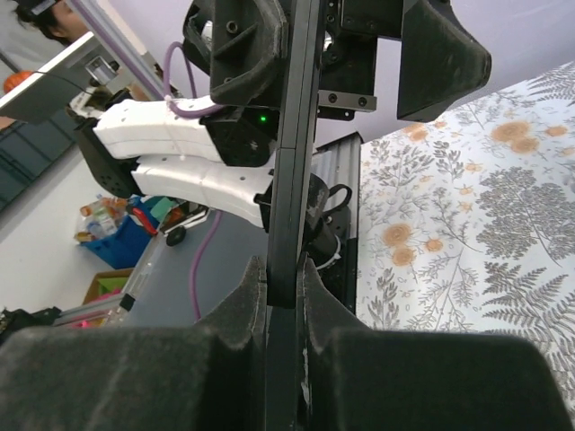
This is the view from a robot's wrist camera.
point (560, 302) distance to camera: 31cm
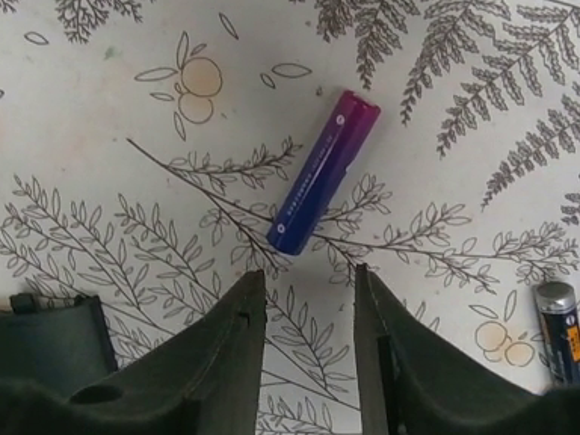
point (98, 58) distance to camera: 15cm
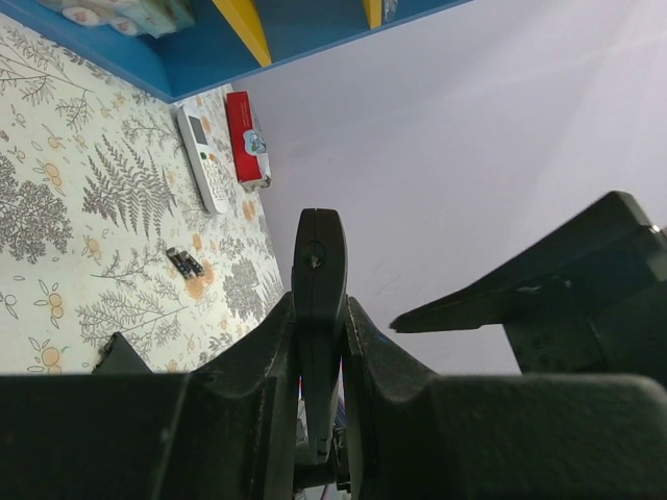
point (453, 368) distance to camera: 83cm
